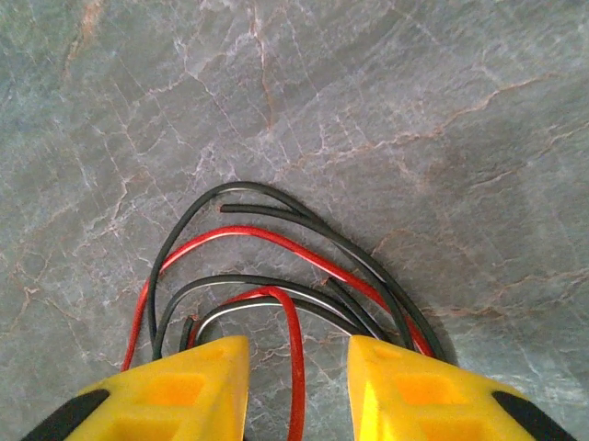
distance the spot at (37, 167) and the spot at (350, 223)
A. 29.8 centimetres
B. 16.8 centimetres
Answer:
B
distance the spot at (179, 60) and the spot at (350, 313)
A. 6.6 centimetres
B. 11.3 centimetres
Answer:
B
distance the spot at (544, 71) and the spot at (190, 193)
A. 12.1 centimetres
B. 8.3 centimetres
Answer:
A
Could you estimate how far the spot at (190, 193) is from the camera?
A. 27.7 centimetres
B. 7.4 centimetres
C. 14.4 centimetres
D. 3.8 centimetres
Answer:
C
